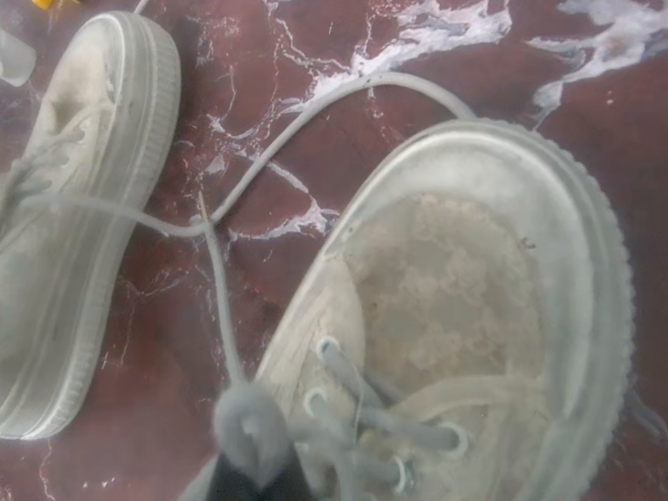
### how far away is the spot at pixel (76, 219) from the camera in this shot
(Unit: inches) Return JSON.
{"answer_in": 9.1}

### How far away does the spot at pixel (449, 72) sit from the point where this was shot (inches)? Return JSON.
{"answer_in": 8.3}

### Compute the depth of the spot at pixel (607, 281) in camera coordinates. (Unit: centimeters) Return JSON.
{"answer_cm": 13.8}

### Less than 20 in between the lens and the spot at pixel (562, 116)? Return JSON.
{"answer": true}

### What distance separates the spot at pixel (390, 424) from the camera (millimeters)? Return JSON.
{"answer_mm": 142}

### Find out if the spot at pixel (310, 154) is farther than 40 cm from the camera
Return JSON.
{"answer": false}

